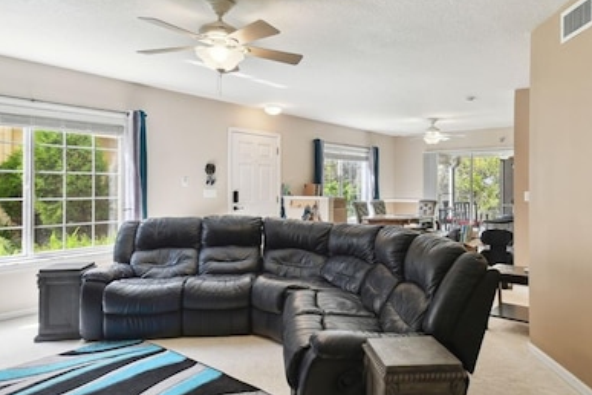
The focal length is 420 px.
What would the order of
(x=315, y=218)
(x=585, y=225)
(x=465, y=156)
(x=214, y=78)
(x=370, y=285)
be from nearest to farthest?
(x=585, y=225)
(x=370, y=285)
(x=214, y=78)
(x=315, y=218)
(x=465, y=156)

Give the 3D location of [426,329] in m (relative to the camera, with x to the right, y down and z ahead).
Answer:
(0.67, 0.67, 2.11)

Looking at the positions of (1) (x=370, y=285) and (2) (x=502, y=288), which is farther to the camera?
(2) (x=502, y=288)

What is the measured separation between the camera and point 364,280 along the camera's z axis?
3.44 metres

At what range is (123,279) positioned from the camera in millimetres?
4125

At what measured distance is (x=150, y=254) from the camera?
4.46 m

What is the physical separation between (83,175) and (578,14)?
519 cm

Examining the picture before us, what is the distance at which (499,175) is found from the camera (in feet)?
28.4

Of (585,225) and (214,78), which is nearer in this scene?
(585,225)

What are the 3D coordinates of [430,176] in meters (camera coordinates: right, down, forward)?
(3.24, -0.50, 9.80)

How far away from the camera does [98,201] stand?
17.9 ft

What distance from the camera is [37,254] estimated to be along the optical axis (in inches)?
192

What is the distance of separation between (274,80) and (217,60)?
2.24m

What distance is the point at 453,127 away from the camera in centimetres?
866

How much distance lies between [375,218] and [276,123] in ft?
8.72

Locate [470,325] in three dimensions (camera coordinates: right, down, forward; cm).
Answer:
(86, 62, 201)

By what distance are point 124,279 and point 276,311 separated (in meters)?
1.49

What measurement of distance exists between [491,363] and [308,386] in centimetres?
183

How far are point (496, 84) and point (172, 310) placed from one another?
447 centimetres

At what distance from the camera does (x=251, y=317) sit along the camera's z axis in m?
3.94

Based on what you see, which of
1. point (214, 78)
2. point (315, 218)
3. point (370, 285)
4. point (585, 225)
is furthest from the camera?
point (315, 218)

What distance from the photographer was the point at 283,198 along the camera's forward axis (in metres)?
7.56

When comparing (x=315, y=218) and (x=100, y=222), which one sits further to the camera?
(x=315, y=218)
